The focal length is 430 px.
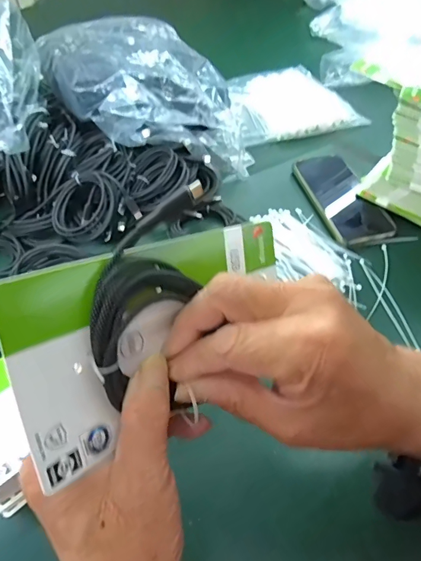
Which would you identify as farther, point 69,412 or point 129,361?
point 129,361

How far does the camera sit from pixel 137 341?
23.0 cm

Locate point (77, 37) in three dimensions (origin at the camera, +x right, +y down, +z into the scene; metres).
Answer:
(-0.174, -0.317, 0.558)

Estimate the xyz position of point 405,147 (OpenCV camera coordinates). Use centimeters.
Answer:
(21.7, -14.8, 47.6)

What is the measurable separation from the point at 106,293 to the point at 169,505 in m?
0.108

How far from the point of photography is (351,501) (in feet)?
1.140

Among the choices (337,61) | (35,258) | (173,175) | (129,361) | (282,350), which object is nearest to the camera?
(282,350)

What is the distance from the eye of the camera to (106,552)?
0.191 meters

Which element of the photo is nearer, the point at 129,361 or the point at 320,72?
the point at 129,361

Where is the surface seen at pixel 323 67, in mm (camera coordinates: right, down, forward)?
(211, -397, 799)

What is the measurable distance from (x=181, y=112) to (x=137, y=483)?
0.392 m

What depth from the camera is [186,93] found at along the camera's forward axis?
46.4 cm

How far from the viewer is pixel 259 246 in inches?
11.08

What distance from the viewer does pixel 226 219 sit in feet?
1.781

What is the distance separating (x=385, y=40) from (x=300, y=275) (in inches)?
19.67

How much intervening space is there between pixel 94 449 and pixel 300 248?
1.177 feet

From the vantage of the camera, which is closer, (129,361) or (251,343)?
(251,343)

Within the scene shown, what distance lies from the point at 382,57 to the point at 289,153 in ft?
0.831

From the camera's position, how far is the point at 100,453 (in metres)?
0.215

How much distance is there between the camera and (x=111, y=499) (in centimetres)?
19.5

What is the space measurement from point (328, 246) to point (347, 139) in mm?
245

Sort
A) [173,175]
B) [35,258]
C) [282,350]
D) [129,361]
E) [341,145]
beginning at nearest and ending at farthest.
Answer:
[282,350]
[129,361]
[35,258]
[173,175]
[341,145]

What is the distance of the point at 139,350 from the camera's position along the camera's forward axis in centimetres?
23.0
